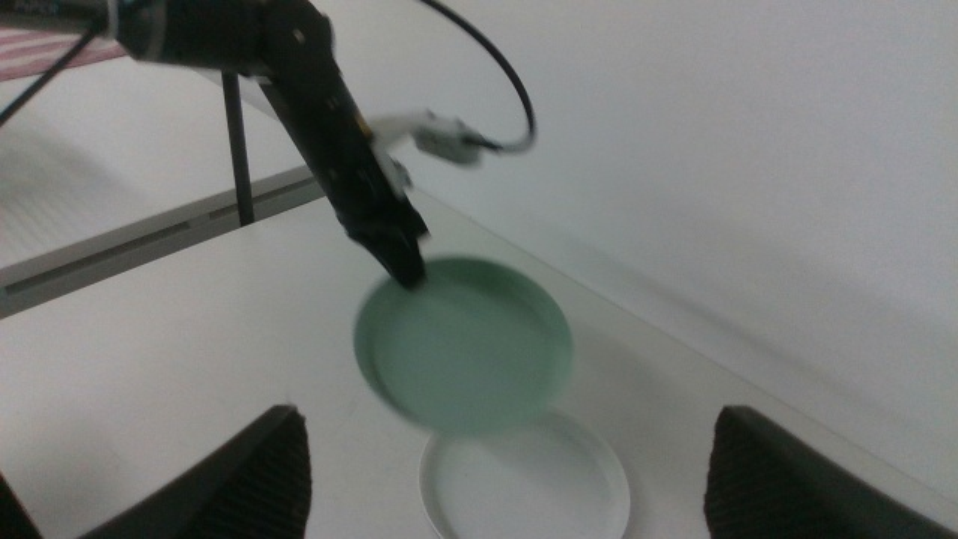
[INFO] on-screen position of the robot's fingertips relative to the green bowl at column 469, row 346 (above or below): below
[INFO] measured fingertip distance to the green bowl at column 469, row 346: 18 inches
